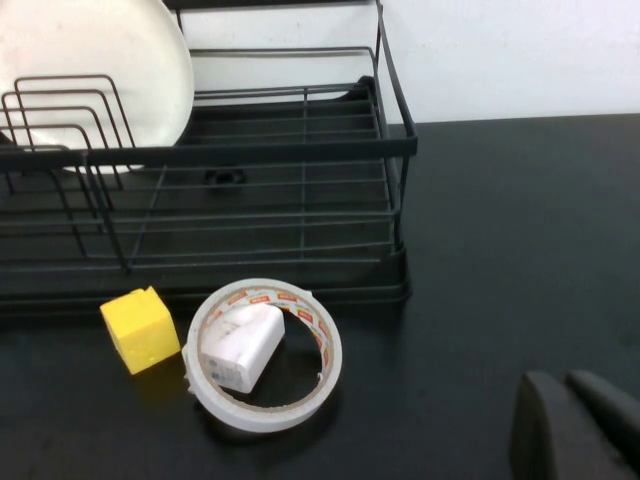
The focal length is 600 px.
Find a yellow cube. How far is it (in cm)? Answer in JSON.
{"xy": [138, 320], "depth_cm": 38.6}
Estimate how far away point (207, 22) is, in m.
0.605
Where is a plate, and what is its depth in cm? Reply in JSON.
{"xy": [127, 42], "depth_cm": 50.7}
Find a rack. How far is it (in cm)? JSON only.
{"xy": [281, 182], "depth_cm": 54.9}
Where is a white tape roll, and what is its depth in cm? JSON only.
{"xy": [234, 412], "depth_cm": 33.6}
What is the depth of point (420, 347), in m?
0.404
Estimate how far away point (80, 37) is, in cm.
50.6
